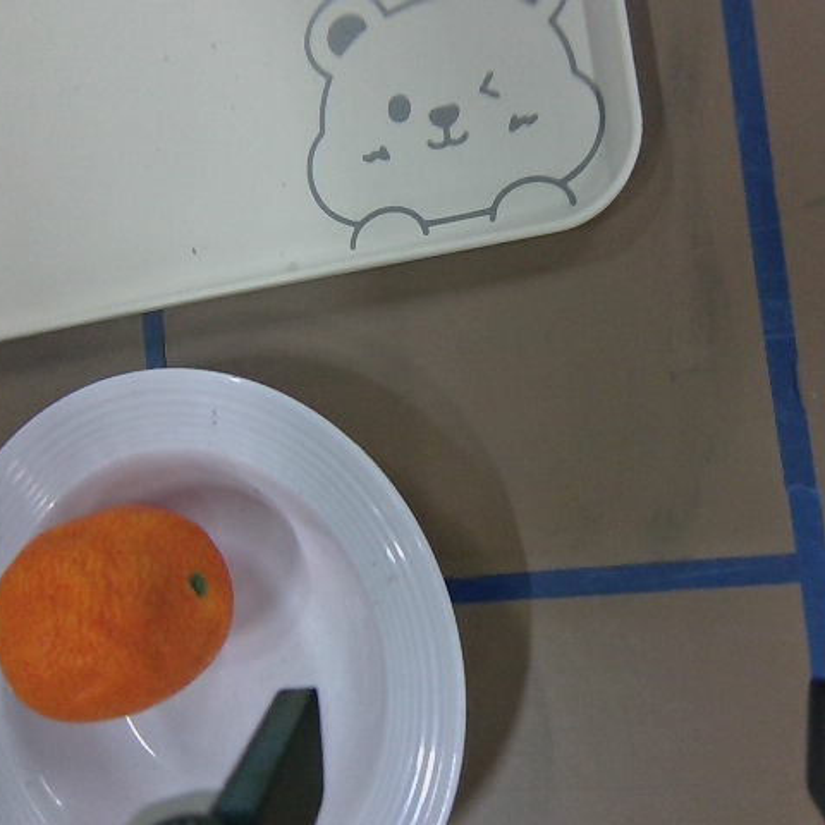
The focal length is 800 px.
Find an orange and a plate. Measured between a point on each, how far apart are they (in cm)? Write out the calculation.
Orange: at (112, 605), depth ≈ 25.6 cm
Plate: at (346, 614), depth ≈ 29.0 cm
Difference in the image plane ≈ 7.0 cm
Depth difference = 29.0 - 25.6 = 3.4 cm
Straight-line distance = sqrt(difference in the image plane^2 + depth difference^2) = sqrt(7.0^2 + 3.4^2) = 7.8 cm
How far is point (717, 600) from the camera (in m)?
0.269
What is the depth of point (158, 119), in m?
0.326
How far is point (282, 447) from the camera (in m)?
0.279
